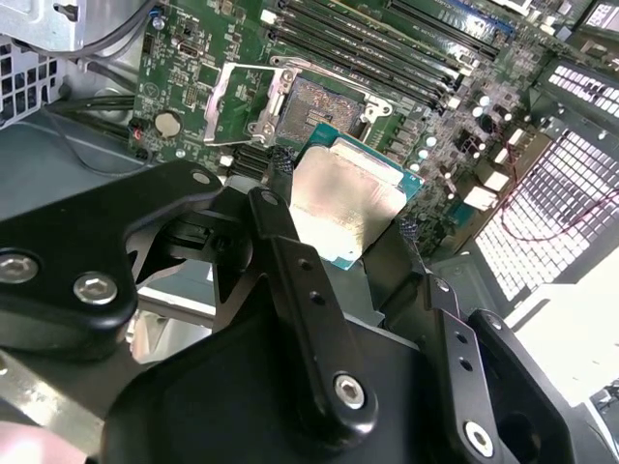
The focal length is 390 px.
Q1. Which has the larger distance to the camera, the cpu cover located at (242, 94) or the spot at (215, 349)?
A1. the cpu cover located at (242, 94)

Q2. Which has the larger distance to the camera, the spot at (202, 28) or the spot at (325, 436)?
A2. the spot at (202, 28)

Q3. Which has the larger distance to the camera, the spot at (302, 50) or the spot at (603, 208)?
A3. the spot at (302, 50)

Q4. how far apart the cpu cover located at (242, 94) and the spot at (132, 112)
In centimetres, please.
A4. roughly 9.3 centimetres

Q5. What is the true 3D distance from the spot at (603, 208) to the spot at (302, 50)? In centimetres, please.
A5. roughly 22.4 centimetres

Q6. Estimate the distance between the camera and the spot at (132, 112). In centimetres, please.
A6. roughly 31.3 centimetres

